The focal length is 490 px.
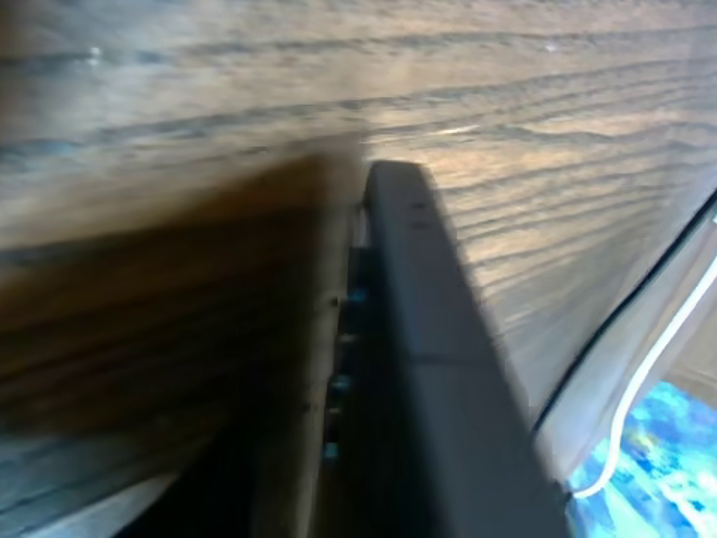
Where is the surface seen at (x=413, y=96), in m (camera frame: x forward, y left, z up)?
(0.083, -0.009, 0.029)

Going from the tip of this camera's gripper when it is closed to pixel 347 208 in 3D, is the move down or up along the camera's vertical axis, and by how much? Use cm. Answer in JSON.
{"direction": "up", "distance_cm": 4.4}

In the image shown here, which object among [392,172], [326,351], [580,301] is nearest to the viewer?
[392,172]

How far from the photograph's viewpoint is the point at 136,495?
8.2 cm

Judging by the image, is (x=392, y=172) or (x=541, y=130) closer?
(x=392, y=172)

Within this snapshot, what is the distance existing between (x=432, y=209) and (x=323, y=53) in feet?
0.086

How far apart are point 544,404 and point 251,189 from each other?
261mm

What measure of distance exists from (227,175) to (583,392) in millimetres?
352

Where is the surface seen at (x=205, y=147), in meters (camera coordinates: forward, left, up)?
(0.060, 0.020, 0.015)

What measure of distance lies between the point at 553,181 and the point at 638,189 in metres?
0.082

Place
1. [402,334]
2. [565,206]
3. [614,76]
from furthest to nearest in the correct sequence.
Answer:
[565,206] → [614,76] → [402,334]

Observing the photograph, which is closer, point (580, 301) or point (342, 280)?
point (342, 280)

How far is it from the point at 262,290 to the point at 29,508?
0.048 meters

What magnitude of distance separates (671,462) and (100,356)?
0.987 meters

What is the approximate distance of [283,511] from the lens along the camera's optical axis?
124mm

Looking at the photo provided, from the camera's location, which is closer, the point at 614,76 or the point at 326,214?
the point at 326,214

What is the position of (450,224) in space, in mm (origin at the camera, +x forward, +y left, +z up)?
(113, -21, 10)

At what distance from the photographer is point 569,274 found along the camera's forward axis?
19.2 centimetres

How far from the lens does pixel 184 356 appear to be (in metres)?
0.075

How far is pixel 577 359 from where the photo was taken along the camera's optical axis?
279 millimetres

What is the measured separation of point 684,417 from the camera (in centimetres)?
80.1

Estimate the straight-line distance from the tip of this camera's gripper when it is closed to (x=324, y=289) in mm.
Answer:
30

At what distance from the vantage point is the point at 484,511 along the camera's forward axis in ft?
0.112

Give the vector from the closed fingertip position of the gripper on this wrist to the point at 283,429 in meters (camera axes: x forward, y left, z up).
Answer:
(0.010, 0.007, -0.001)

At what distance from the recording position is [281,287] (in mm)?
83

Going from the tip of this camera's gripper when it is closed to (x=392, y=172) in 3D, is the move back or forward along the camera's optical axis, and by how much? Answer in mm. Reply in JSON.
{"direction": "back", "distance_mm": 17}

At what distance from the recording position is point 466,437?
0.128 feet
